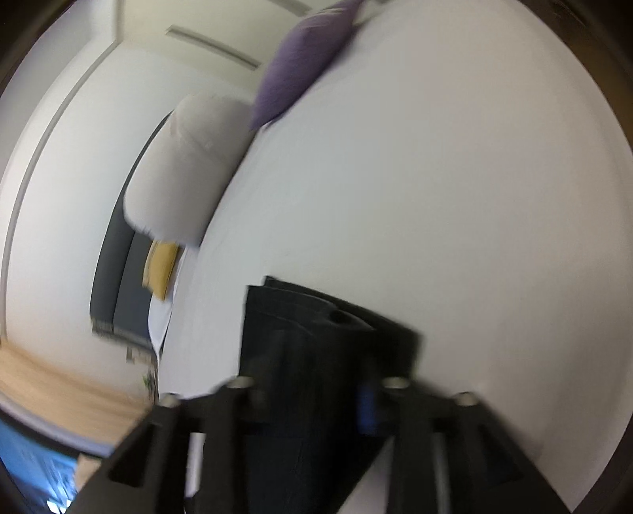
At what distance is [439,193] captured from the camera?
12.8cm

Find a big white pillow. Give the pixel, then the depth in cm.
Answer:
(182, 174), 71.5 cm

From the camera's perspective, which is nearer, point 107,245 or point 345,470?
point 345,470

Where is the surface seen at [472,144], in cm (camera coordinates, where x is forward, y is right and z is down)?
(11.4, 10.0, -8.1)

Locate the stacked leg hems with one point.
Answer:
(316, 336)

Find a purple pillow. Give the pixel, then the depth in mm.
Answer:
(300, 67), 407 mm

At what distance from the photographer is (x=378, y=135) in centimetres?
19.8

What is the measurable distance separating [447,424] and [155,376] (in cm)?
217.1

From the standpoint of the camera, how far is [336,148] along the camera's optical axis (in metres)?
0.251

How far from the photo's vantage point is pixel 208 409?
6.6cm

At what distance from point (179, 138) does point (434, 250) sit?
2.979 ft

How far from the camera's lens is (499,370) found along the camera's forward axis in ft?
0.240

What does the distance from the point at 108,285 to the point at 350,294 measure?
203.5 cm

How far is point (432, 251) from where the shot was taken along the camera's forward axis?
122 mm

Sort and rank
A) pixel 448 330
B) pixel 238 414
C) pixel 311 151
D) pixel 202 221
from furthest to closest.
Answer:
1. pixel 202 221
2. pixel 311 151
3. pixel 448 330
4. pixel 238 414

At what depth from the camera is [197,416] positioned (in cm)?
6.5

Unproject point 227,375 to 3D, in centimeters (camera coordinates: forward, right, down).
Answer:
(29.3, -11.8, 14.1)

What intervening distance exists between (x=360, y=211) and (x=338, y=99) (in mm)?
254

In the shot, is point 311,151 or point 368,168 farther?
point 311,151

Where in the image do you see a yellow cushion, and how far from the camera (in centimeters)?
[160,269], 123.3 centimeters

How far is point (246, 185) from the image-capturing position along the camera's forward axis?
1.850 ft
